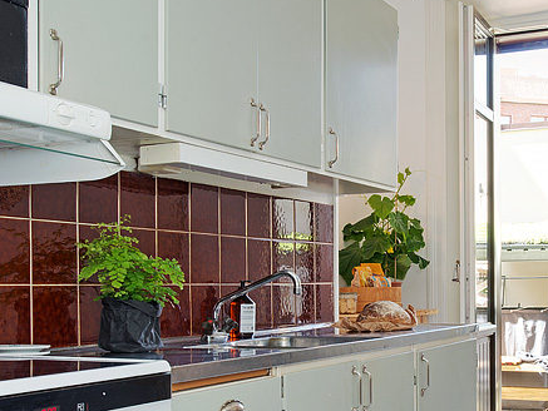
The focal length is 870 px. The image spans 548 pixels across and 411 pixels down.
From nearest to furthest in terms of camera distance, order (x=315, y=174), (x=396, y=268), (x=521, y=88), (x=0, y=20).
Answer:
(x=0, y=20) → (x=315, y=174) → (x=396, y=268) → (x=521, y=88)

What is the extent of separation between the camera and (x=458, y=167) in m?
5.10

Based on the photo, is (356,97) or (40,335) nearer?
(40,335)

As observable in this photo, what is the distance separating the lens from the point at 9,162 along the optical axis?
203 centimetres

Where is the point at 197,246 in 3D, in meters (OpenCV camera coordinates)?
(-0.24, 0.14, 2.89)

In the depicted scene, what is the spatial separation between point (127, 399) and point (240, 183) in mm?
1418

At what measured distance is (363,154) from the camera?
3330 millimetres

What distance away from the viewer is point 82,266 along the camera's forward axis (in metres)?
2.47

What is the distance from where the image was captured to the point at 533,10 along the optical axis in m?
5.40

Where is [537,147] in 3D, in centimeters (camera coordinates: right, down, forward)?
(270, -61, 880)

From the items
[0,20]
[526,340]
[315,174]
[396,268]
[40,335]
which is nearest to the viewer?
[0,20]

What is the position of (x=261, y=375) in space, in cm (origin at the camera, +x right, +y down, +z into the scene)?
(-3, 41, 212)

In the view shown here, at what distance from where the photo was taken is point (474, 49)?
5.21m

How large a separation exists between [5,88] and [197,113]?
0.81m

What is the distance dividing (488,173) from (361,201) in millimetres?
851

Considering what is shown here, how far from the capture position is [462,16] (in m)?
5.18

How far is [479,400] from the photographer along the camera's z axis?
5143 millimetres

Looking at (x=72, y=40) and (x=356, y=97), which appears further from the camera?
(x=356, y=97)

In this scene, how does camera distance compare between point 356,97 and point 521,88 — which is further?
point 521,88

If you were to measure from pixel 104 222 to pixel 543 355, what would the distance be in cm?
529

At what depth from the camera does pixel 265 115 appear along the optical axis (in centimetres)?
273

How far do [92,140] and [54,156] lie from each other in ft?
0.38

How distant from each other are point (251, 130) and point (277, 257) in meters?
0.77
